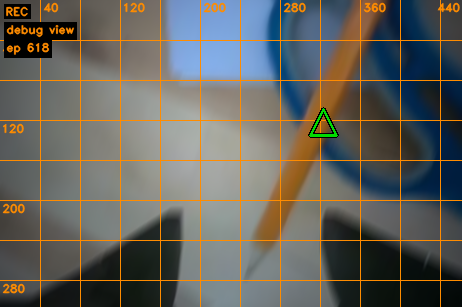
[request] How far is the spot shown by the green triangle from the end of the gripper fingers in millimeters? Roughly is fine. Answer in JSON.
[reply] {"answer_mm": 36}
